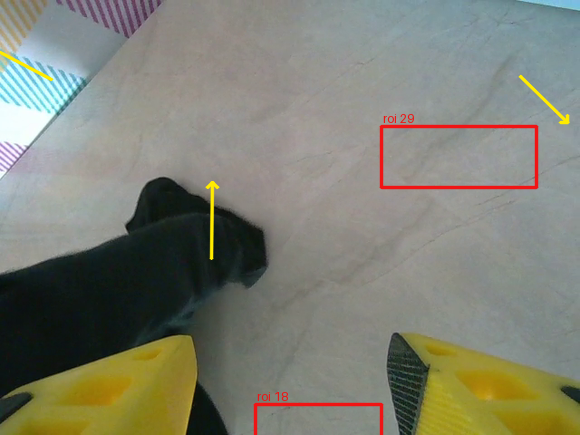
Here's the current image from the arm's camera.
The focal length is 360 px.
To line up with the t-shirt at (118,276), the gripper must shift left.
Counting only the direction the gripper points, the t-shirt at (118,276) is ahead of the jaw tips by 11.5 cm.
